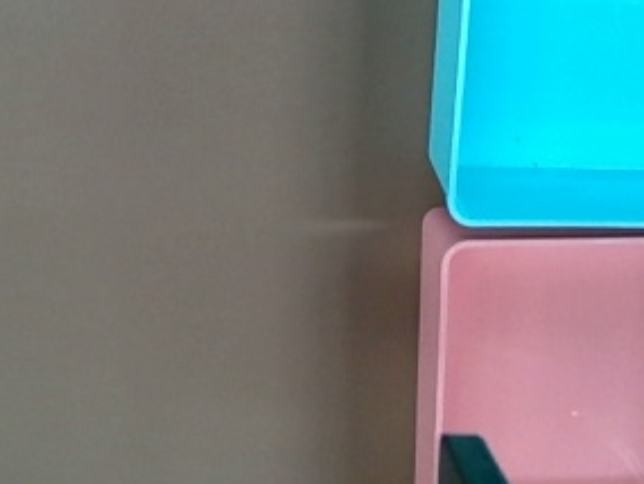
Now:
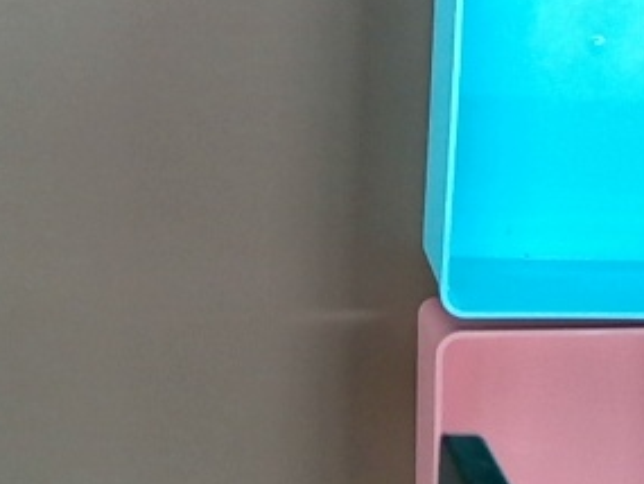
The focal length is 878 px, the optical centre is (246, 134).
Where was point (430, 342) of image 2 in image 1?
[436, 252]
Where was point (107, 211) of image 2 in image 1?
[101, 119]
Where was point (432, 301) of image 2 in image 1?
[439, 210]
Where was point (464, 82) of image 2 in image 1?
out of view
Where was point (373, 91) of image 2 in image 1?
out of view
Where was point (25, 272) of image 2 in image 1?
[18, 182]
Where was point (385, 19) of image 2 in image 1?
out of view
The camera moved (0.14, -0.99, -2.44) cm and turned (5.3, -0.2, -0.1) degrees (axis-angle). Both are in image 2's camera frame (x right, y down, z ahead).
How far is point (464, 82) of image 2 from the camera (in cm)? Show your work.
In image 1: out of view, so can't triangulate
Estimated depth ≈ 59.2 cm
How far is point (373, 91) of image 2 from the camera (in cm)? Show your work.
In image 1: out of view, so can't triangulate
Estimated depth ≈ 59.0 cm
